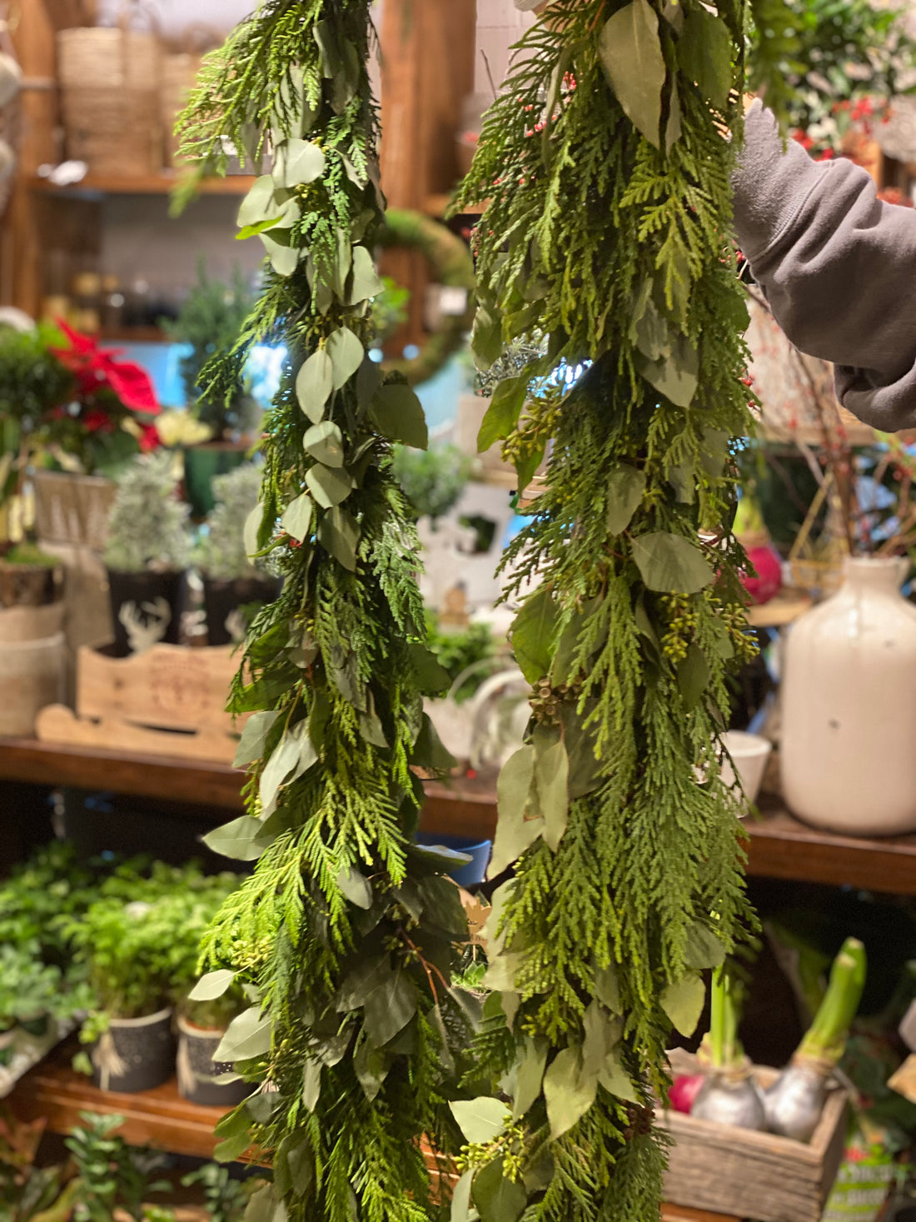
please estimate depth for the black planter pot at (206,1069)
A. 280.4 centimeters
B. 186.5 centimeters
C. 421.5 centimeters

A. 280.4 centimeters

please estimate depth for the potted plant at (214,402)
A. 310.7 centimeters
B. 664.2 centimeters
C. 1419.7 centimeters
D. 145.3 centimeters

A. 310.7 centimeters

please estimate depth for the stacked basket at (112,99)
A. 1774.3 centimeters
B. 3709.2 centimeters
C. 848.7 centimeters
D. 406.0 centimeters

D. 406.0 centimeters

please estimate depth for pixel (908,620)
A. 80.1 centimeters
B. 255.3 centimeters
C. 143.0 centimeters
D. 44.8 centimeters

B. 255.3 centimeters

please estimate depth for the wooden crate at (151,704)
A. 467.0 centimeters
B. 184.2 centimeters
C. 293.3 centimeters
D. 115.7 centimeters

C. 293.3 centimeters

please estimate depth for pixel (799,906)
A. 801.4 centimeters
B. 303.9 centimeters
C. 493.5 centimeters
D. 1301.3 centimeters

B. 303.9 centimeters

